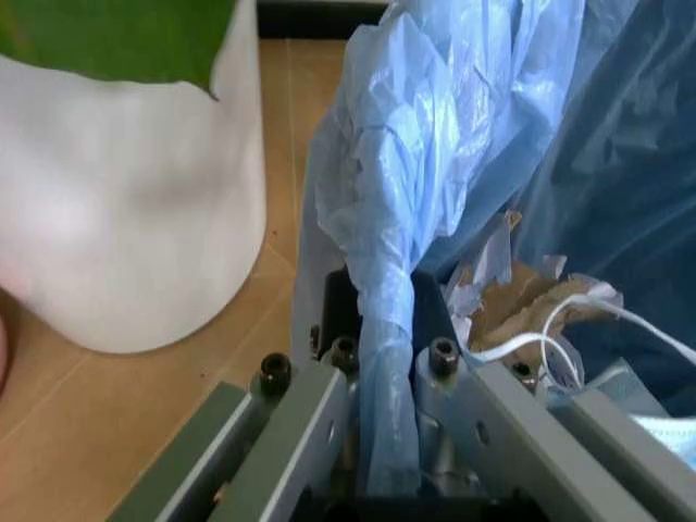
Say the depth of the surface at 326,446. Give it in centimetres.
8

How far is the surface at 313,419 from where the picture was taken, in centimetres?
7

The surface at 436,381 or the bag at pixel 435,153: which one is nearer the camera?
surface at 436,381

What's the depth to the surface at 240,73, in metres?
0.33

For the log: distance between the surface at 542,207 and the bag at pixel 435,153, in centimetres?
12

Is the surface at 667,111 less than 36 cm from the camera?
yes

